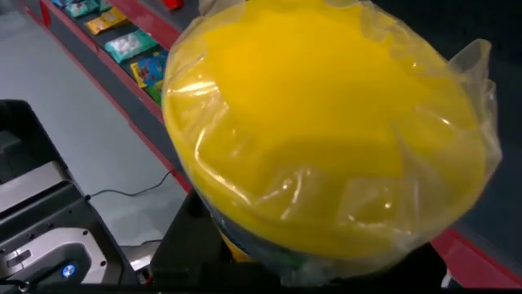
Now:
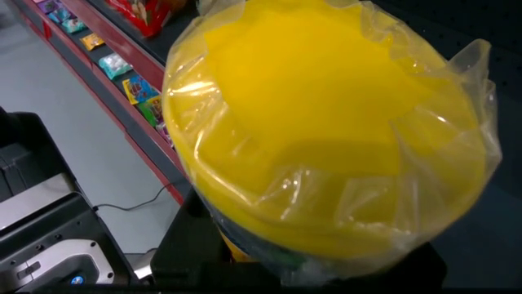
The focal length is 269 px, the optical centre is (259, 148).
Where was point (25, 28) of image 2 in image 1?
[23, 15]
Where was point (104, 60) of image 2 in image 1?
[111, 44]
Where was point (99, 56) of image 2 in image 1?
[106, 40]
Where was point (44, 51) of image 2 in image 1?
[43, 39]
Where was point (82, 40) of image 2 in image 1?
[87, 24]
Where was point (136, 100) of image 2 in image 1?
[145, 84]
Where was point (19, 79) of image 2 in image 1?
[18, 66]
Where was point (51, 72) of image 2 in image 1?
[51, 59]
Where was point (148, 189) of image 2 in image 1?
[152, 176]
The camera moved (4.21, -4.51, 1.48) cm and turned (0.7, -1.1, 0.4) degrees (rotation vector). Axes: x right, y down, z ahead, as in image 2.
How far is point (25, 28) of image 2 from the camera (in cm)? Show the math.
In image 1: (23, 15)
Lens distortion: small
With the camera's turn undone = (23, 15) rotated by (-0.7, 1.1, -0.4) degrees = (32, 23)
Parallax in x = 32 - 25 = 7 px, too small to triangulate
Depth ~ 199.3 cm
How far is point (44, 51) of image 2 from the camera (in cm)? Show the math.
In image 1: (43, 39)
Lens distortion: small
With the camera's turn undone = (43, 39) rotated by (-0.7, 1.1, -0.4) degrees = (52, 46)
Parallax in x = 52 - 44 = 8 px, too small to triangulate
Depth ~ 184.5 cm
